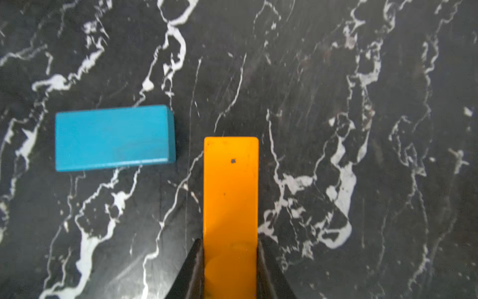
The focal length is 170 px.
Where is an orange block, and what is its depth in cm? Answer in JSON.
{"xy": [231, 154], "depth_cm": 8.1}
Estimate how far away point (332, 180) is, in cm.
10.7
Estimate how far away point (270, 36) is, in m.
0.114
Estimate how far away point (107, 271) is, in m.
0.095
